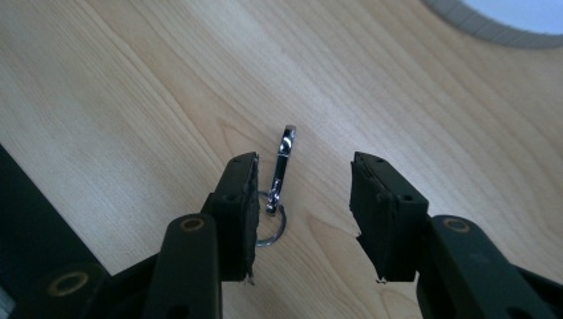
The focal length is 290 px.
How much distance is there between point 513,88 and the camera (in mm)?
171

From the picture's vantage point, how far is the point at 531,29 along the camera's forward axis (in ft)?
0.525

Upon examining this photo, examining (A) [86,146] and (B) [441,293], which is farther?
(A) [86,146]

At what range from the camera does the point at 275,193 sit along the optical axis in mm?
158

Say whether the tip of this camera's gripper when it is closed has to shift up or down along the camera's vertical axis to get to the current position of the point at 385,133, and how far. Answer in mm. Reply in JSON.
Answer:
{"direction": "up", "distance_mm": 21}

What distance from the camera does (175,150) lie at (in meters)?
0.162

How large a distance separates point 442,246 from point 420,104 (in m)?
0.127

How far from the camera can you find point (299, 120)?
166 millimetres

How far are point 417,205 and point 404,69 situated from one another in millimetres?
124

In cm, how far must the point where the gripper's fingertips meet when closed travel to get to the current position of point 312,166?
5.2

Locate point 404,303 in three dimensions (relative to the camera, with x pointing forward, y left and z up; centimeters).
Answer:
(15.7, -6.8, -7.9)

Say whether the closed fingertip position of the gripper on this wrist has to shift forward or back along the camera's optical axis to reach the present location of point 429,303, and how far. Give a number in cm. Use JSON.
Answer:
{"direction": "back", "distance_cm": 4.5}

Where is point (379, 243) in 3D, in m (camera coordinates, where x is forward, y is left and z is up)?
(0.081, -0.028, -0.024)

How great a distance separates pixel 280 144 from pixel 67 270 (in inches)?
4.60

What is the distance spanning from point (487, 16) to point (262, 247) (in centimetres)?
18.0

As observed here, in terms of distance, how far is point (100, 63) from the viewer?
0.166 meters

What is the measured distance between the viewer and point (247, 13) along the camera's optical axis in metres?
0.171

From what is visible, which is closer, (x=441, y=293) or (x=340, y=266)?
(x=441, y=293)

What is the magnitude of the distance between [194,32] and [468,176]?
18.0 centimetres

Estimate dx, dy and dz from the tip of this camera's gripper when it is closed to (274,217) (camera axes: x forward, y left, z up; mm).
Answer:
(47, 13, -25)

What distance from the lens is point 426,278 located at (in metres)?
0.070

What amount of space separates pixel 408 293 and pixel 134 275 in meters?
0.148

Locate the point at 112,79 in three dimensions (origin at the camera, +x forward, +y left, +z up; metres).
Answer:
(0.165, 0.097, 0.046)

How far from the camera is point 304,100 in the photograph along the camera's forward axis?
6.57 inches

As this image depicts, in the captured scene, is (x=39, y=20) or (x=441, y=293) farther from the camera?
(x=39, y=20)
